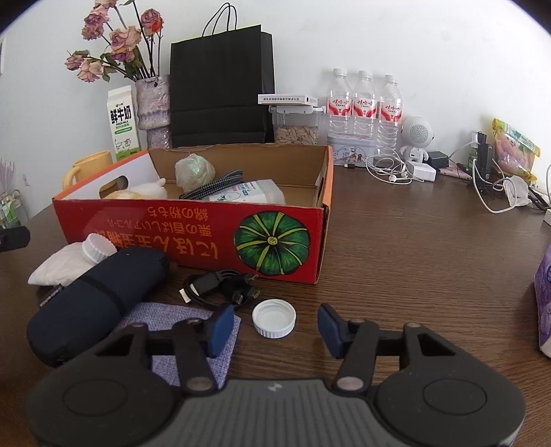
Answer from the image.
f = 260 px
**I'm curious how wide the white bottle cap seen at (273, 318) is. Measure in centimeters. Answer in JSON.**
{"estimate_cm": 3.1}

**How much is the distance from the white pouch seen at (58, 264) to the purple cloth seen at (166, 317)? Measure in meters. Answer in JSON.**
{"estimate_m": 0.164}

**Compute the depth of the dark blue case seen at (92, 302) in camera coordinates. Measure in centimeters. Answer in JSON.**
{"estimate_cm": 14.1}

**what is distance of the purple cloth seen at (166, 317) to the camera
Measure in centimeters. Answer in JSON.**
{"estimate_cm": 17.1}

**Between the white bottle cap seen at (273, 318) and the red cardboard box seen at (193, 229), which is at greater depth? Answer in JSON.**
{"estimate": "red cardboard box"}

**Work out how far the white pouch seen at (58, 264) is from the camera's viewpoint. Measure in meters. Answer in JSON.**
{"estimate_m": 0.203}

